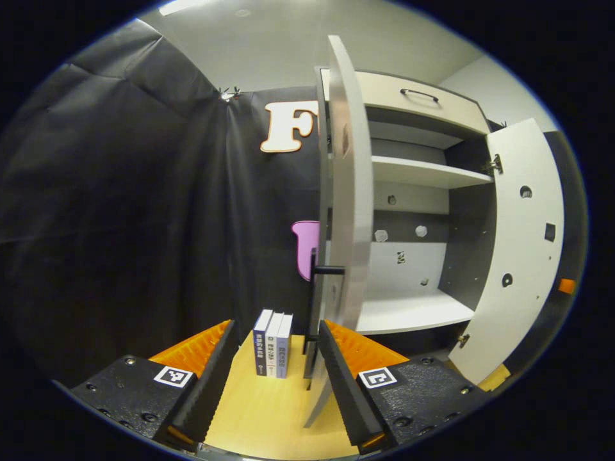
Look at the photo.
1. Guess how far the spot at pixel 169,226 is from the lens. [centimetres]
53 centimetres
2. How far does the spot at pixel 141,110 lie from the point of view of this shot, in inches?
13 inches
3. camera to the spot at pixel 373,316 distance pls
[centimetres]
52 centimetres
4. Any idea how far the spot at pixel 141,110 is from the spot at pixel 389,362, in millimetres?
719 millimetres
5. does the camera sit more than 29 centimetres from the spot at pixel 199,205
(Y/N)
Y
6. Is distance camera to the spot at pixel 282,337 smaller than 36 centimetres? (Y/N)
N
